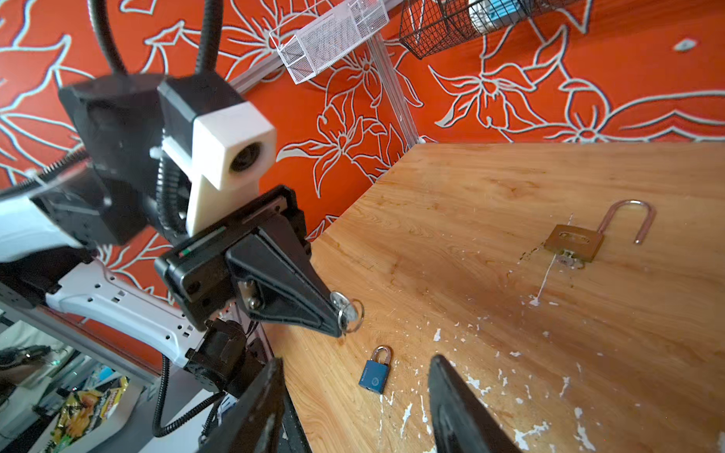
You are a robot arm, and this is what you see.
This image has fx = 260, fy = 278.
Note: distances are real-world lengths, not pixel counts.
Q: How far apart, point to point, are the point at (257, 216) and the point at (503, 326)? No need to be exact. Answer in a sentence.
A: A string stretched from the point at (257, 216) to the point at (503, 326) would measure 0.35 m.
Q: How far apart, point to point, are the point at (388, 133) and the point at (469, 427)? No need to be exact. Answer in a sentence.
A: A string stretched from the point at (388, 133) to the point at (469, 427) would measure 0.92 m.
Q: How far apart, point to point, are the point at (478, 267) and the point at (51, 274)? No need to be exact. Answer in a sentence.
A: A string stretched from the point at (478, 267) to the point at (51, 274) would measure 0.62 m.
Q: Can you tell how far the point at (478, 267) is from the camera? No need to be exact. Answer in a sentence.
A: The range from the camera to the point at (478, 267) is 0.45 m.
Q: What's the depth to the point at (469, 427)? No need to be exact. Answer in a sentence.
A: The point at (469, 427) lies at roughly 0.07 m from the camera.
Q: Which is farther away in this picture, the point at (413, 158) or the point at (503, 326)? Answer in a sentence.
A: Of the pair the point at (413, 158) and the point at (503, 326), the one farther out is the point at (413, 158).
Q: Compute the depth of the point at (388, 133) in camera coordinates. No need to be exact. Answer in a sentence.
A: Looking through the camera, the point at (388, 133) is about 0.91 m away.
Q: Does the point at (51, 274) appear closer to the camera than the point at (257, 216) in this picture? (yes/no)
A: No
